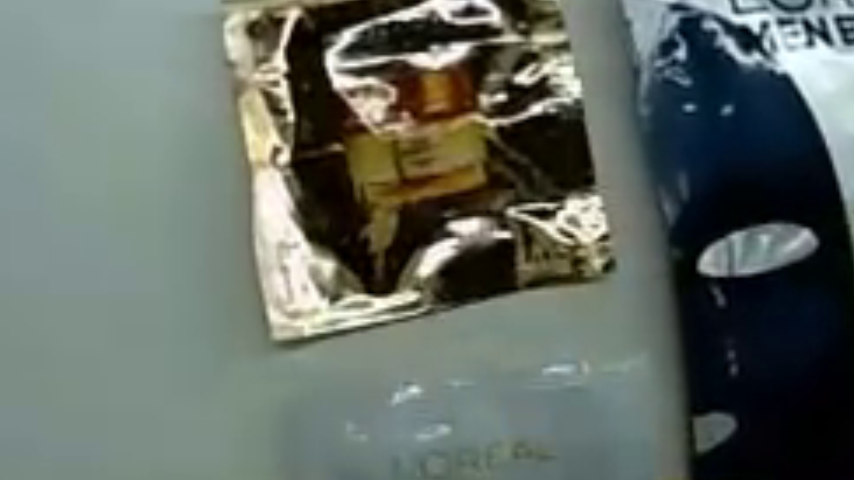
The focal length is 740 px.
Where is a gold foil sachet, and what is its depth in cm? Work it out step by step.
Location: (411, 103)
Endpoints: (253, 172), (583, 109)
Apparent size = sqrt((583 - 253)^2 + (172 - 109)^2) = 336 px
Real size: about 6.2 cm
Depth = focal length * real size / apparent size = 740 * 6.2 / 336 = 13.7 cm
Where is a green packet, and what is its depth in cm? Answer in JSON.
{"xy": [838, 103], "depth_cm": 13.9}
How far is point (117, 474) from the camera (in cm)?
12.1
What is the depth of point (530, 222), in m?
0.13
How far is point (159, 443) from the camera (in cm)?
12.3
